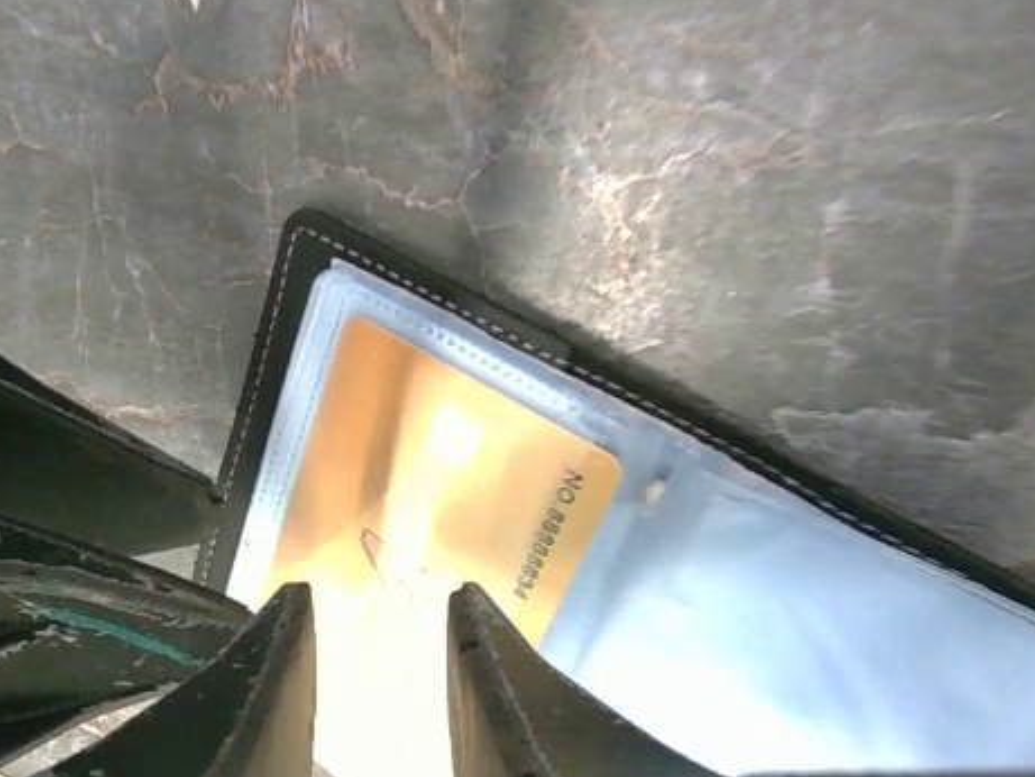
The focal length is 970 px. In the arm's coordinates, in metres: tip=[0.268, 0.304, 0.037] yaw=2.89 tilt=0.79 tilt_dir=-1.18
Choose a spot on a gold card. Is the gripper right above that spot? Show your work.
Gold card: pixel (452, 495)
Going straight down, the gripper lands at: (449, 558)
Offset right in the image ~ 0.001 m
Offset up in the image ~ 0.012 m
Image right, in the arm's axes = (cos(yaw), sin(yaw)) = (cos(2.89), sin(2.89)) = (-0.969, 0.249)
Image up, in the arm's axes = (-sin(yaw), cos(yaw)) = (-0.249, -0.969)
Move = offset right * image right + offset up * image up = 0.001 * (-0.969, 0.249) + 0.012 * (-0.249, -0.969) = (-0.004, -0.011) m
Goal = tip + move = (0.268, 0.304) + (-0.004, -0.011) = (0.264, 0.293) m
Distance to move = sqrt((-0.004)**2 + (-0.011)**2) = 0.012 m
Lined up (within 0.02 m)? 0.012 < 0.02, so yes
